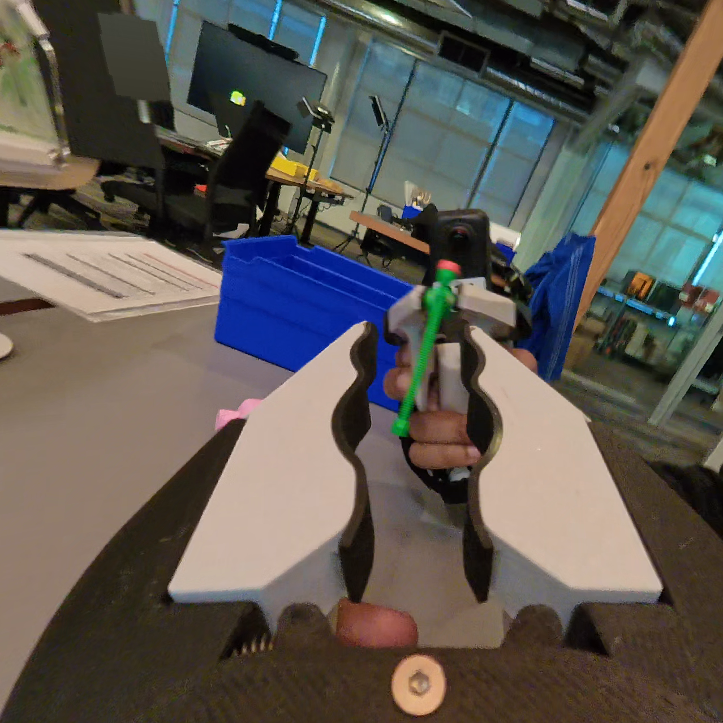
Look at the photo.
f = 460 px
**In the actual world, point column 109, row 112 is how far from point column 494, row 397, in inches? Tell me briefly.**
roughly 16.0in

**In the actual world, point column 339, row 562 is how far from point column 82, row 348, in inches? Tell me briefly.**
roughly 15.6in

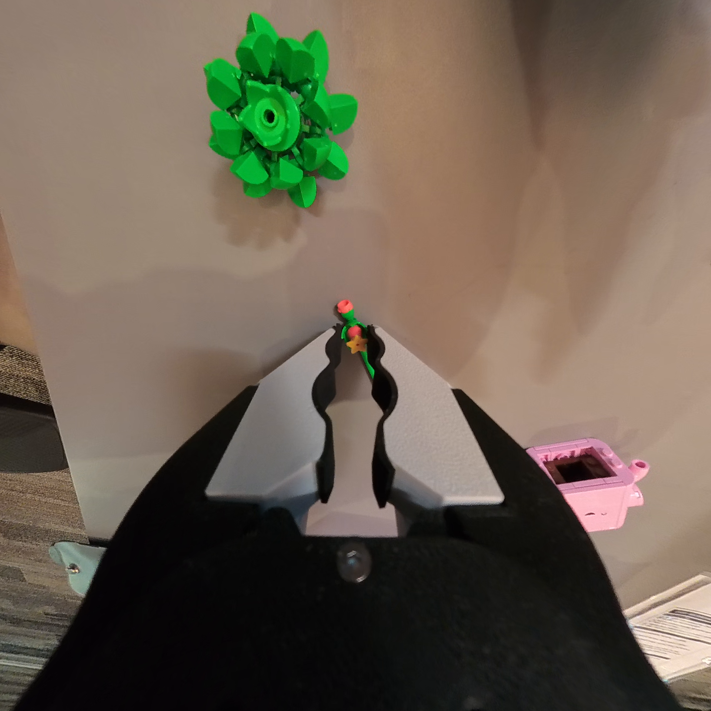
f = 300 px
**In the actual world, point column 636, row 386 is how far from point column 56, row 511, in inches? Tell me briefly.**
roughly 87.1in

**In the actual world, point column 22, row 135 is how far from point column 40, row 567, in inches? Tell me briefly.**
roughly 104.9in

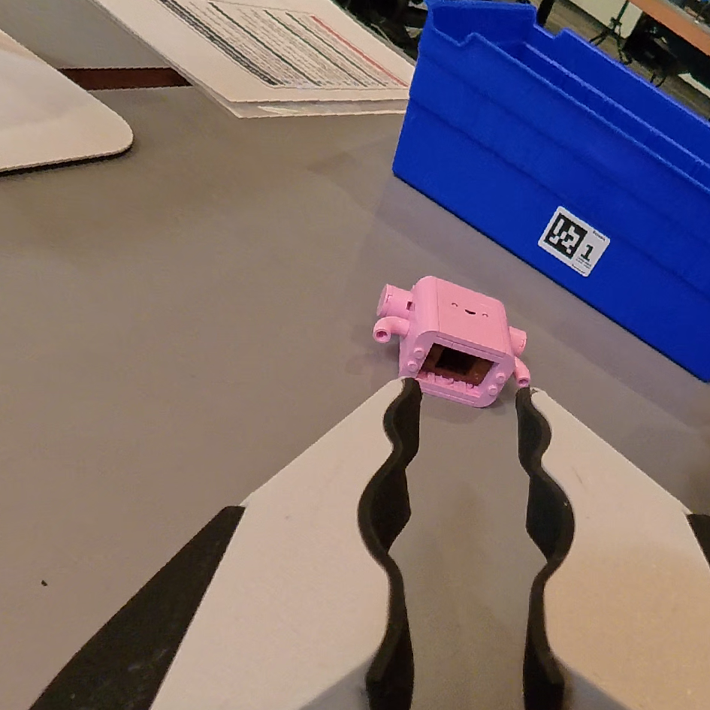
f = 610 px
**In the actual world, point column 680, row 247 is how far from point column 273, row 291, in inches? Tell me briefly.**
roughly 9.5in

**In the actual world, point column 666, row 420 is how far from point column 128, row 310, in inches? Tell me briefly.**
roughly 11.1in

